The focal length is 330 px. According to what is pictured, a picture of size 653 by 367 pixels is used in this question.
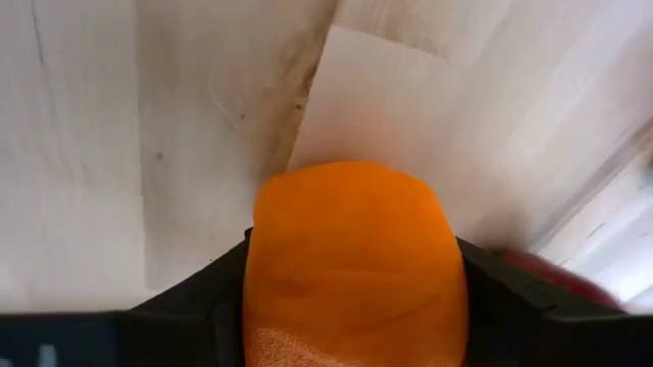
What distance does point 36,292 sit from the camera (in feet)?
0.441

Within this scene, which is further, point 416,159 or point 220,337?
point 416,159

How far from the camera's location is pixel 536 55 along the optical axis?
10.1 cm

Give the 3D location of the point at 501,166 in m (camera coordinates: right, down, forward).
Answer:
(0.070, -0.007, 0.130)

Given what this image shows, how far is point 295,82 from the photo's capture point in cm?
9.5

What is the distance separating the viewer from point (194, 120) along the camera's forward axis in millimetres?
97

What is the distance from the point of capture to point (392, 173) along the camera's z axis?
0.305ft

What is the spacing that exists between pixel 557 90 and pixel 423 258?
82 millimetres

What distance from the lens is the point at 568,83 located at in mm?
109

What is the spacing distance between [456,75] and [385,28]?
29mm

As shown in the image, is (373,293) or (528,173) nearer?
(373,293)

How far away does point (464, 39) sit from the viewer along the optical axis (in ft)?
0.309

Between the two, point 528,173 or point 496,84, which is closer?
point 496,84

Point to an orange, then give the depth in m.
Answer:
(352,269), 0.073 m

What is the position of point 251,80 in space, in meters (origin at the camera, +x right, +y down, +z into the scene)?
(-0.020, -0.029, 0.092)

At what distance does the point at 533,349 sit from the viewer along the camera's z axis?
0.202ft

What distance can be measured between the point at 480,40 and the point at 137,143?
0.346ft

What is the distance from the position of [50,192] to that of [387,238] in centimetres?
10.6
